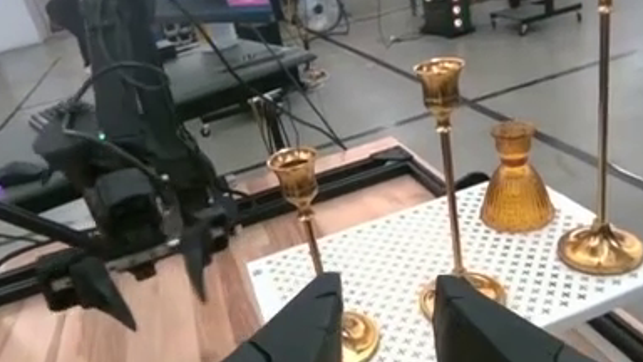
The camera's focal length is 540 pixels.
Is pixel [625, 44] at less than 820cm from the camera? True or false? True
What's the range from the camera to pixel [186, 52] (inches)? 62.0in
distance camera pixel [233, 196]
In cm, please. 98.1cm
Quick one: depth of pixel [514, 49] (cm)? 446.2cm
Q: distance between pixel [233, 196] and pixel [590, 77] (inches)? 131.9in
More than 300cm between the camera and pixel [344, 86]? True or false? True
